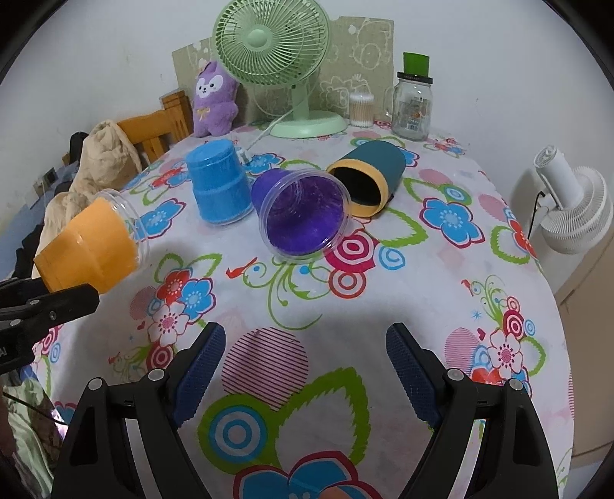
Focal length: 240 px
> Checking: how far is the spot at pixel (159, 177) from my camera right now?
14.9 inches
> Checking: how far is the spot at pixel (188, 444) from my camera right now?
4.2 inches
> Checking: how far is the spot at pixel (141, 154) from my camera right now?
26.1 inches
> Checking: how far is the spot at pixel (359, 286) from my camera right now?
7.1 inches
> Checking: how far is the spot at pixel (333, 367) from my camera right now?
5.6 inches
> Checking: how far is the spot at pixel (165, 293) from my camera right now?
7.5 inches
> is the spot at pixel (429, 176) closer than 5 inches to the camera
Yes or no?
no
